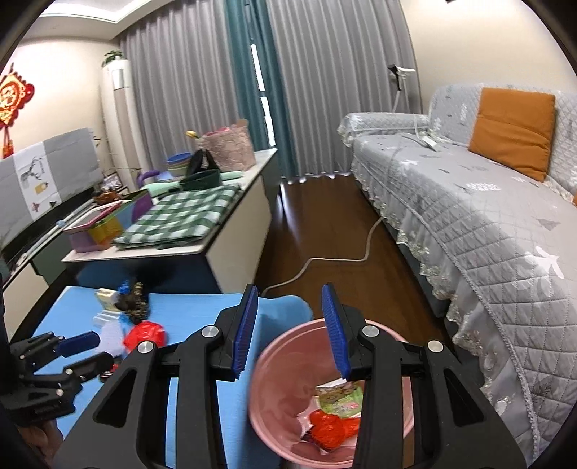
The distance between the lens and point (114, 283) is 1.4 feet.
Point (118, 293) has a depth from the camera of 1.2 feet.
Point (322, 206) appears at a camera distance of 4.7 feet.
